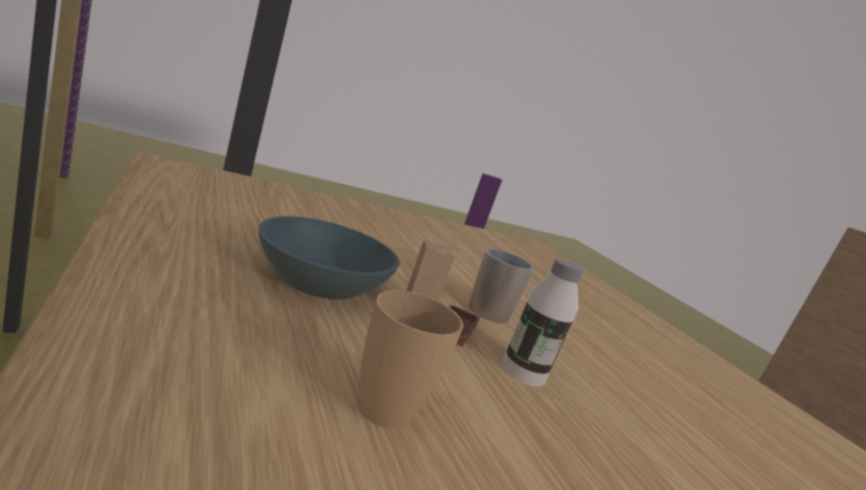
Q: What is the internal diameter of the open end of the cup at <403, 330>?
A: 6.2 cm
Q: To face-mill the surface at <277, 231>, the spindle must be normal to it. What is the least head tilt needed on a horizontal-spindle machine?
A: 27°
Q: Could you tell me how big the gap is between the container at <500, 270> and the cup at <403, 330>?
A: 23.0 cm
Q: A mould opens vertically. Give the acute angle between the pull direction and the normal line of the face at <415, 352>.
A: 87°
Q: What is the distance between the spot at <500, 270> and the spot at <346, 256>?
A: 19.4 cm
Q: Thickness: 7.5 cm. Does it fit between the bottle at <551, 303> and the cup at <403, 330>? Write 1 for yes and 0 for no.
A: 1
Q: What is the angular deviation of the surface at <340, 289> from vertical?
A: 38°
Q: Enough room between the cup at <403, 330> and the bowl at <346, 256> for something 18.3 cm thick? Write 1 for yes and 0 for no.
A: 0
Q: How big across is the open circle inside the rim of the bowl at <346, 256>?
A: 15.2 cm
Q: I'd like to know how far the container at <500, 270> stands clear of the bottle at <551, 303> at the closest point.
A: 8.3 cm
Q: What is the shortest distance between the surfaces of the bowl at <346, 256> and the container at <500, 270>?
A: 11.1 cm
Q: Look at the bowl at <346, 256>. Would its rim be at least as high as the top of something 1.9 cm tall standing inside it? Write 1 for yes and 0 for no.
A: 1
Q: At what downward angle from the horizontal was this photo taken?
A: 15°
